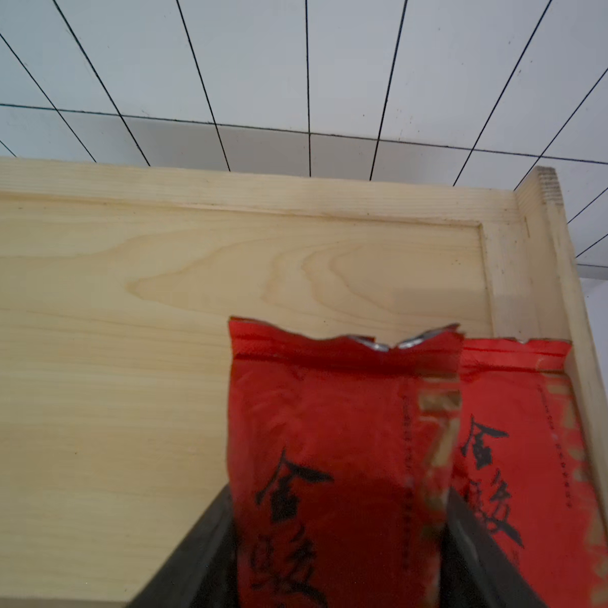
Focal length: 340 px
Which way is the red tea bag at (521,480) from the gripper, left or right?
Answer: Right.
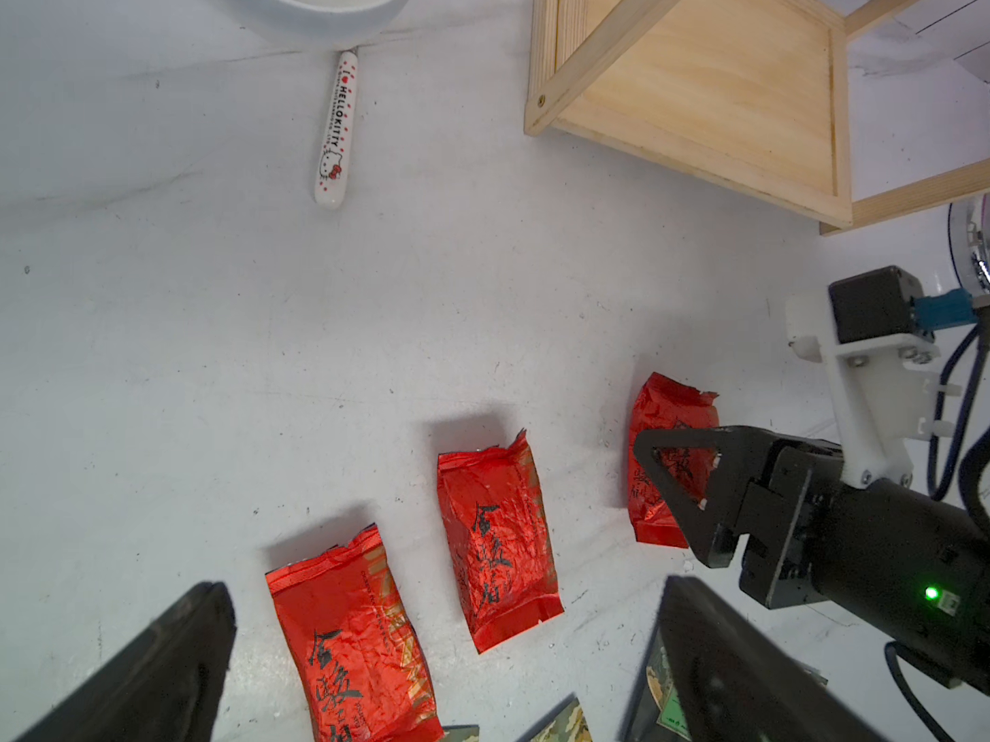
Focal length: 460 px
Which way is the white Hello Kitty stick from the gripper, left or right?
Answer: Left.
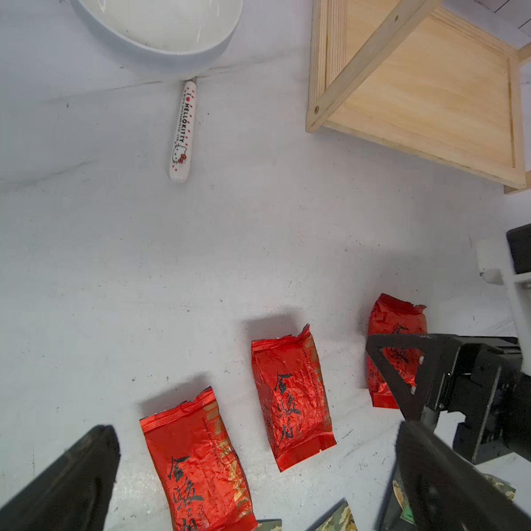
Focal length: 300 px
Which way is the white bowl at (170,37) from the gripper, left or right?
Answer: Left.
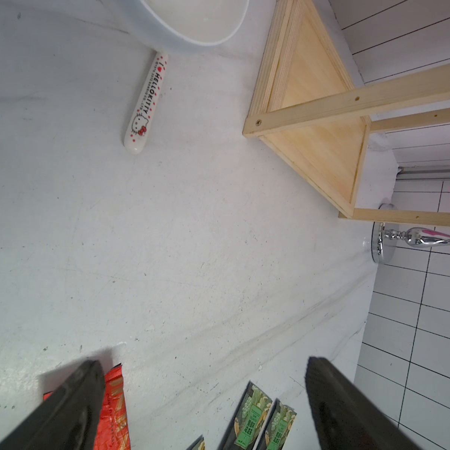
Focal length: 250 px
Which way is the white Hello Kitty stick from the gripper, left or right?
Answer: Left.
